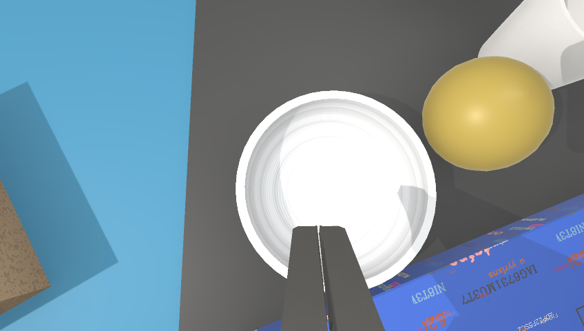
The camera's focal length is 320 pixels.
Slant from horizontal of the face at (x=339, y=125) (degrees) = 32°
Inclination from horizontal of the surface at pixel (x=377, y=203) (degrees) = 22°
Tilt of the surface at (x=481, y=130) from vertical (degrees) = 40°
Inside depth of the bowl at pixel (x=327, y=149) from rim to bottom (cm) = 2.3 cm
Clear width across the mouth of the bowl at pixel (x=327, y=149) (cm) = 8.9 cm
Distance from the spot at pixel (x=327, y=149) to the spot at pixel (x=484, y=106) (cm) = 7.8 cm
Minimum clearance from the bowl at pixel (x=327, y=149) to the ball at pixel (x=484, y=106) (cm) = 0.6 cm
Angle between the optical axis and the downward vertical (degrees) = 11°
